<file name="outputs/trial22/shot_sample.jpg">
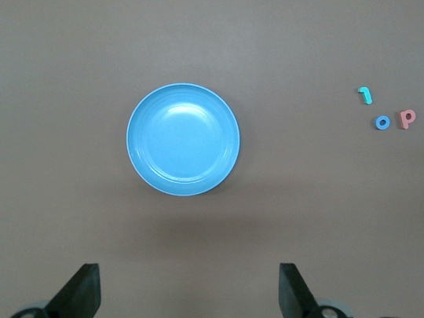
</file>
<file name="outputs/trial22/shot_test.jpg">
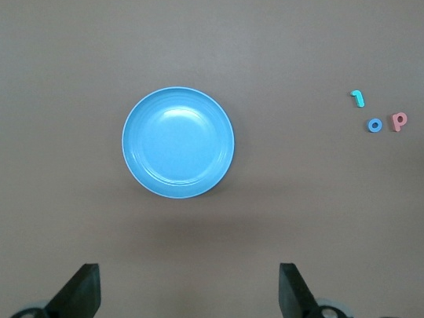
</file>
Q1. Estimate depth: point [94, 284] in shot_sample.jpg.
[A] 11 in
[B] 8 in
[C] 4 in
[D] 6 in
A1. D

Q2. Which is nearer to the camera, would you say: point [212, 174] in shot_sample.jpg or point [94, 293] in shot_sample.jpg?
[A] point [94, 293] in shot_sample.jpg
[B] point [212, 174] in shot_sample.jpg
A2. A

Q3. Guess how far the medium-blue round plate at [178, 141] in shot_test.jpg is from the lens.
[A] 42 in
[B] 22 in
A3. B

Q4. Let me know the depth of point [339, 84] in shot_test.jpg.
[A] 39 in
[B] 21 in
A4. B

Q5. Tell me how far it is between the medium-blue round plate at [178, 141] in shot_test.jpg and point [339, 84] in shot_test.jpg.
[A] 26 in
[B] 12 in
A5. B

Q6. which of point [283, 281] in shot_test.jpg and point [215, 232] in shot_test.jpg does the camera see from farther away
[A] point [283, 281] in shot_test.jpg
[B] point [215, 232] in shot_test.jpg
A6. B

